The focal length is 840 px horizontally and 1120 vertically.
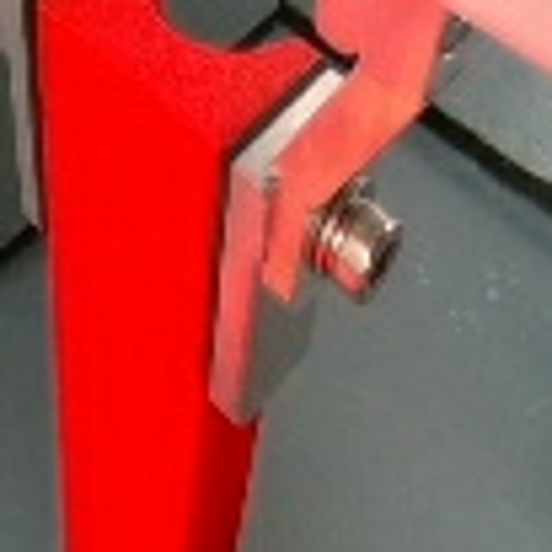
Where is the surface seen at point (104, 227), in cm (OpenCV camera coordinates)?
(-2.8, -0.6, 13.6)

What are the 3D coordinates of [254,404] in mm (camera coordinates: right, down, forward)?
(-4, 16, 139)

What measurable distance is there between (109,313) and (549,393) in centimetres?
19.7

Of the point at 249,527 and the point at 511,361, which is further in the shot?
the point at 511,361

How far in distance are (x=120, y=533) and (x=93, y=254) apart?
61 millimetres

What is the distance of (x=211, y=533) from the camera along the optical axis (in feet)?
0.58

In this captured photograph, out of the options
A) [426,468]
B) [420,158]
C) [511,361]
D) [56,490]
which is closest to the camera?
[56,490]

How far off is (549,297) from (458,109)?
69 millimetres

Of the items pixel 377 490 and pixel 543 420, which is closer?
pixel 377 490

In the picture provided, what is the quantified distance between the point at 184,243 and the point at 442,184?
23.9cm

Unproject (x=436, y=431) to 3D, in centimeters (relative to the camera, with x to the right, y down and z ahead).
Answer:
(5.2, 3.9, 28.6)

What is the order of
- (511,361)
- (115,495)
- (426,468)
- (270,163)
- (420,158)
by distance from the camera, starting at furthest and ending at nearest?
(420,158) > (511,361) > (426,468) > (115,495) > (270,163)

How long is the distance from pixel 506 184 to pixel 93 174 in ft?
0.82

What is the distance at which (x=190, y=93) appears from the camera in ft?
0.39

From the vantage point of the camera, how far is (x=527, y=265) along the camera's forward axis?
33.2 centimetres

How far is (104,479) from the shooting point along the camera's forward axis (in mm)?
176

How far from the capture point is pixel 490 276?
32.7cm

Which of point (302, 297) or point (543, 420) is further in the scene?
point (543, 420)

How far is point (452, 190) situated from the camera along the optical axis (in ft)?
1.15

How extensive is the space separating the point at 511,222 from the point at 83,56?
248mm

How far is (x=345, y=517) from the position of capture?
0.864 ft

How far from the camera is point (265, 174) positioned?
11.3cm

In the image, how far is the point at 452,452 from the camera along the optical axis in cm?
28.2
